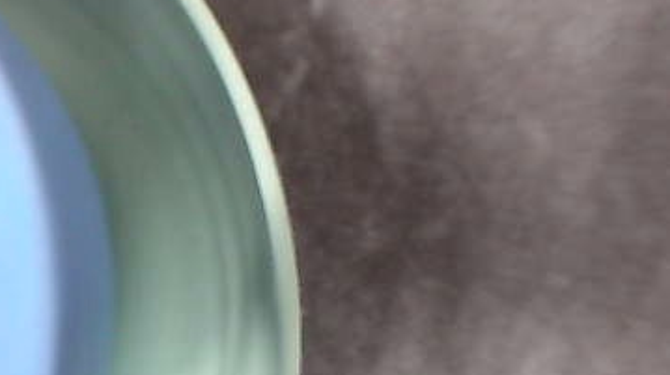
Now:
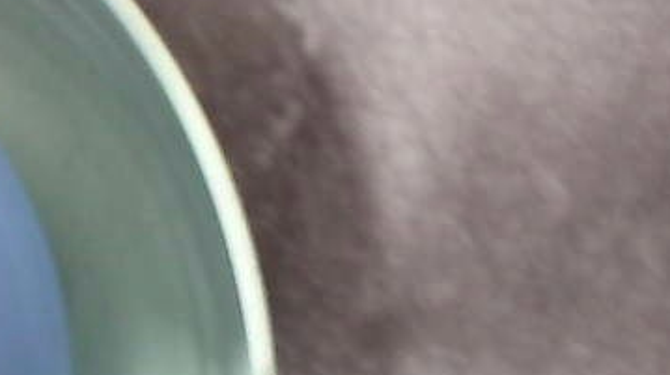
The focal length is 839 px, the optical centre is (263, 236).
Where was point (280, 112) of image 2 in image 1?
[289, 69]
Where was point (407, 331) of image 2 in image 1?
[404, 267]
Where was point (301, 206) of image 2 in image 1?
[307, 155]
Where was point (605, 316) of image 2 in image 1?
[582, 249]
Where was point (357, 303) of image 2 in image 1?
[358, 243]
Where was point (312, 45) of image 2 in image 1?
[319, 8]
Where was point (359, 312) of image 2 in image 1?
[359, 251]
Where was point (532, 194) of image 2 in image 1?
[517, 142]
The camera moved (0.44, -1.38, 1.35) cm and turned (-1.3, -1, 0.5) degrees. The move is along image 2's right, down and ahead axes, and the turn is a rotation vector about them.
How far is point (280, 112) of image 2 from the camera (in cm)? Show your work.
In image 1: (289, 69)
Lens distortion: small
Without the rotation = (289, 69) rotated by (1.3, 1, -0.5) degrees = (302, 49)
Shift in y = 49 - 112 = -63 px
Pixels from centre = 49 - 236 = -187 px
Depth = (focal length * move down - pixels from centre * move ahead) / shift = (839 * (-1.38) - (-187) * 1.35) / (-63) = (-1157.82 - (-252.45)) / (-63) = -905.37 / (-63) = 14.4 cm
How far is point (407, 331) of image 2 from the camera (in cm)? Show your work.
In image 1: (404, 267)
Lens distortion: small
Without the rotation = (404, 267) rotated by (1.3, 1, -0.5) degrees = (419, 247)
Shift in y = 247 - 331 = -84 px
Pixels from centre = 247 - 236 = 11 px
Depth = (focal length * move down - pixels from centre * move ahead) / shift = (839 * (-1.38) - 11 * 1.35) / (-84) = (-1157.82 - 14.85) / (-84) = -1172.67 / (-84) = 14.0 cm
